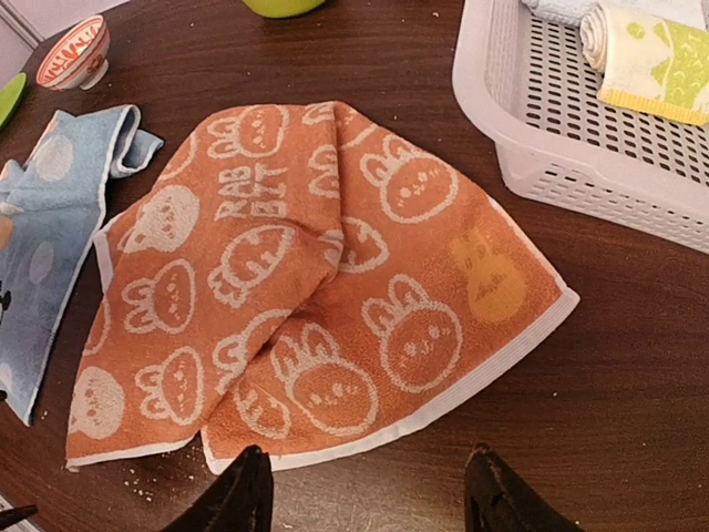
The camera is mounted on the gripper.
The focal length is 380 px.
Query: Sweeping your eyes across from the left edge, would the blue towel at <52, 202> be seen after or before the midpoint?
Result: before
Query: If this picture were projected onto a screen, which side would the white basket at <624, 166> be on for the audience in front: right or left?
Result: right
